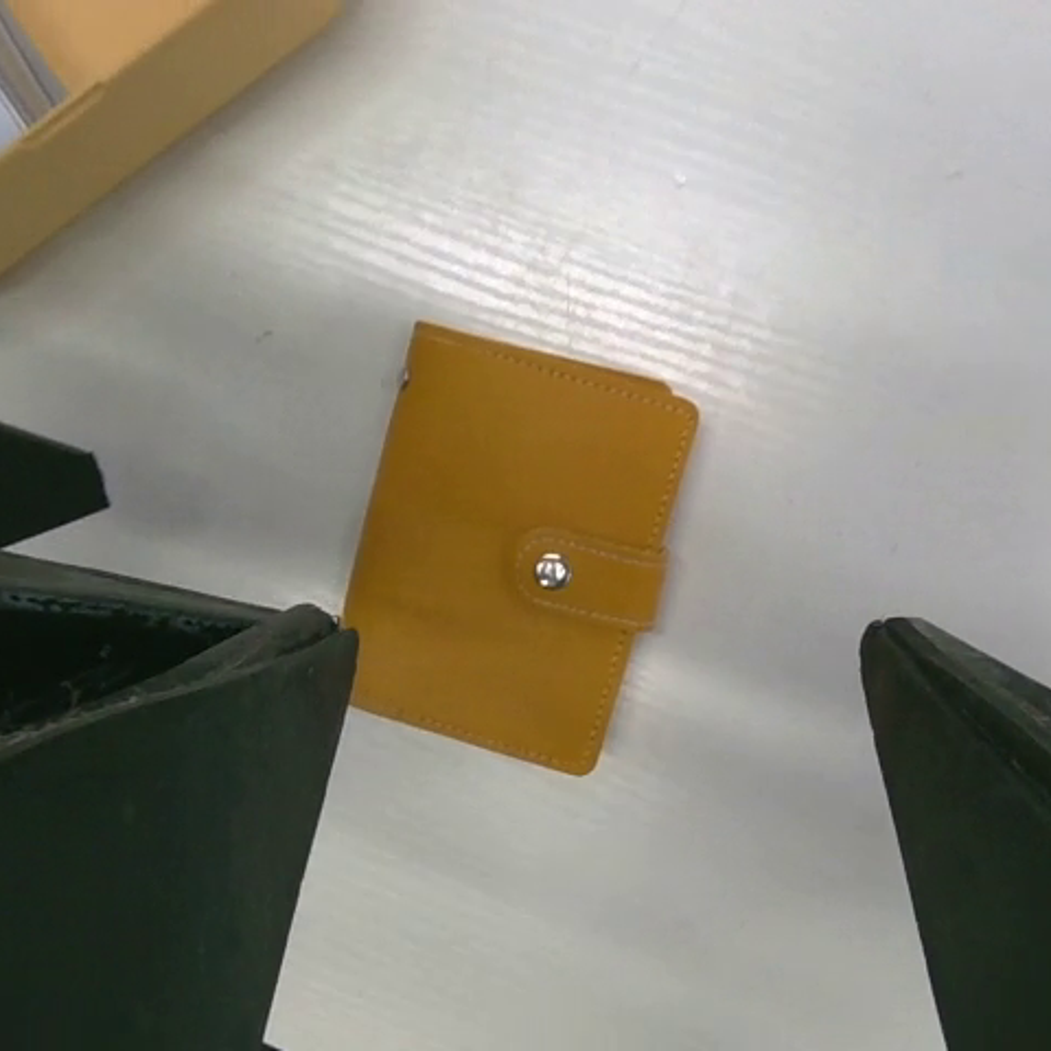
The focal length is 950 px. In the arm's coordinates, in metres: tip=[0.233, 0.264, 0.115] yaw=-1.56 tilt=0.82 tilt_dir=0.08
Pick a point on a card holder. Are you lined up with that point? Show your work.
Card holder: pixel (506, 581)
Spot straight below the gripper: (637, 572)
Error right in the picture ≈ -0.034 m
Error up in the picture ≈ -0.003 m
Picture right, in the arm's axes = (cos(yaw), sin(yaw)) = (cos(-1.56), sin(-1.56)) = (0.011, -1.000)
Picture up, in the arm's axes = (-sin(yaw), cos(yaw)) = (1.000, 0.011)
Move = error right × picture right + error up × picture up = -0.034 × (0.011, -1.000) + (-0.003) × (1.000, 0.011) = (-0.003, 0.034) m
Target = tip + move = (0.233, 0.264) + (-0.003, 0.034) = (0.230, 0.298) m
Length of the move = √((-0.003)² + 0.034²) = 0.034 m
Lined up (within 0.02 m)? 0.034 ≥ 0.02, so no
